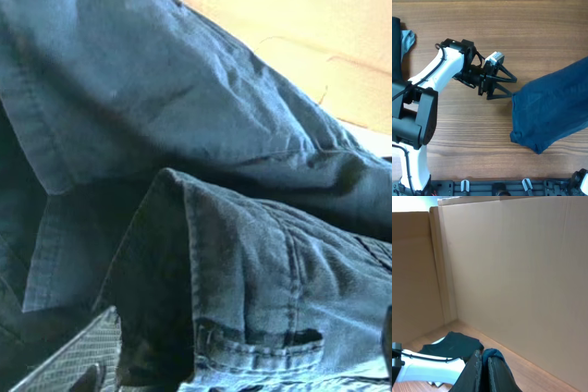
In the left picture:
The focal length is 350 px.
[request] The point at (87, 208) vs the point at (157, 245): how much deeper into the scene is the first?
A: 0.05 meters
B: 0.07 meters
C: 0.10 meters
D: 0.03 meters
[reply] A
[request] Work out how much farther the point at (223, 96) lies from the camera than the point at (203, 257) does.
A: 0.04 meters
B: 0.02 meters
C: 0.08 meters
D: 0.05 meters
[reply] D
[request] What's the z-distance of the point at (325, 325) from the camera?
A: 0.15 meters
B: 0.09 meters
C: 0.24 meters
[reply] A
[request] Range to the point at (97, 278)?
A: 0.39 meters
B: 0.22 meters
[reply] B
[request] What distance separates the point at (249, 29) from the camera?
A: 0.74 meters
B: 0.39 meters
C: 0.20 meters
[reply] A
